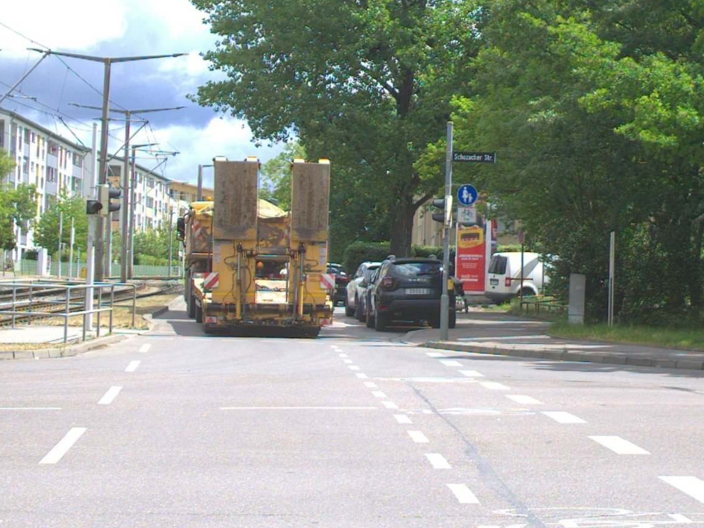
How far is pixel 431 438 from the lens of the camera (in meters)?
16.7

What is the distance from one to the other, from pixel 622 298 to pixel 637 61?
5.01m

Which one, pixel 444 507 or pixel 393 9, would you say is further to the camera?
pixel 393 9

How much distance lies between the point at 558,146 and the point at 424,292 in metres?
4.41

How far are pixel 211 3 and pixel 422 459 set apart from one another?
6588 centimetres

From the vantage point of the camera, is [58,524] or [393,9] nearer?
[58,524]

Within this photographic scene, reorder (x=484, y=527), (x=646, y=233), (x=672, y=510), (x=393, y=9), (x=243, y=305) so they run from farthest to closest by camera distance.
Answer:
(x=393, y=9) > (x=646, y=233) > (x=243, y=305) > (x=672, y=510) > (x=484, y=527)

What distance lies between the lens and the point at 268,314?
4014 cm

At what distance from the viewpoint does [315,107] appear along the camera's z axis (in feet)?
254

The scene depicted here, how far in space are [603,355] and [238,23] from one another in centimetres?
4726

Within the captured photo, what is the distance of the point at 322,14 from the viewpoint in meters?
78.8

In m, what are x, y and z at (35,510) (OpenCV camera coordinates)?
(-1.81, 1.40, 11.87)

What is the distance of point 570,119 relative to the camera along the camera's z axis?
40.1 metres

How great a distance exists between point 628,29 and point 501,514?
36.4 m

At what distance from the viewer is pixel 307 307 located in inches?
1580

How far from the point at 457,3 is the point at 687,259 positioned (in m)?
33.8

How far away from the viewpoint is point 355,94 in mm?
77419

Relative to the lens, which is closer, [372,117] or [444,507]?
[444,507]

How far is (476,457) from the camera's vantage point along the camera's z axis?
15.1 meters

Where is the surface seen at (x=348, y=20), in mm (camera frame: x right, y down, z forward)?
(-130, -8893, 75880)

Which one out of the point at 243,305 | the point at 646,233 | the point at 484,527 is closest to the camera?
the point at 484,527

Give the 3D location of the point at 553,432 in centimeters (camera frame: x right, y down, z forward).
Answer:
(171, 142, 1755)

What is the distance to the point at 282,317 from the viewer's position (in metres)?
40.2
